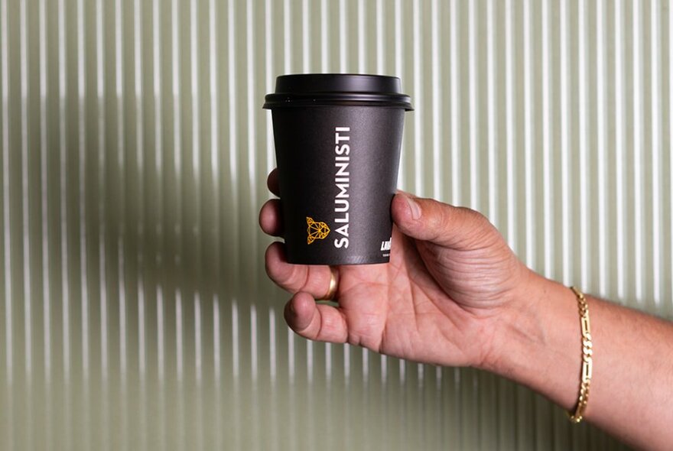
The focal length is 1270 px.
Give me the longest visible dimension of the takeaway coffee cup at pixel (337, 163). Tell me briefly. Approximately 98 mm.
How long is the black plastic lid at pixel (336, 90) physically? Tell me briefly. 73 mm.
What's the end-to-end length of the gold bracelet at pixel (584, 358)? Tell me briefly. About 77 mm, I think.
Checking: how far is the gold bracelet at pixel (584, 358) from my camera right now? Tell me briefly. Approximately 765 mm.
